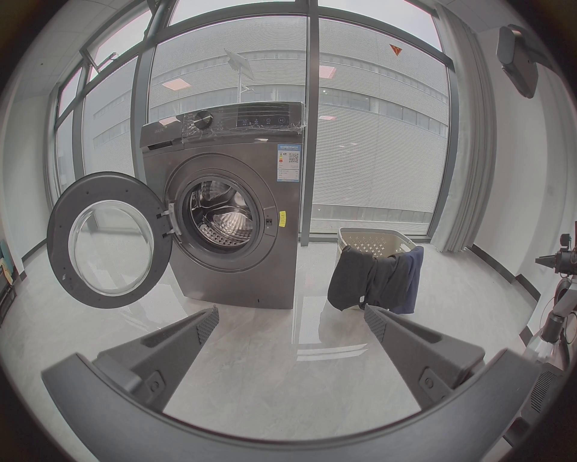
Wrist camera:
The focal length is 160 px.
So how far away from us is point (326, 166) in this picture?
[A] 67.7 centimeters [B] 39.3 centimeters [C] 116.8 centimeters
[C] 116.8 centimeters
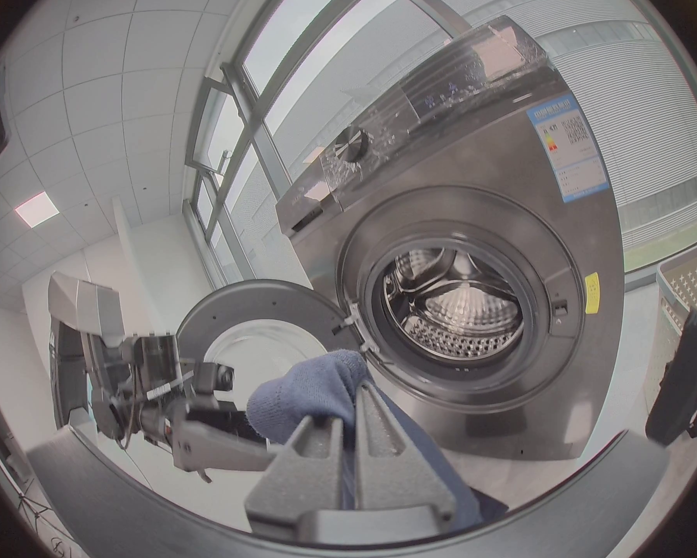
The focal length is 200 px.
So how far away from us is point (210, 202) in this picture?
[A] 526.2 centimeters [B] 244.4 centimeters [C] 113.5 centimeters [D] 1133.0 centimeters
[B] 244.4 centimeters
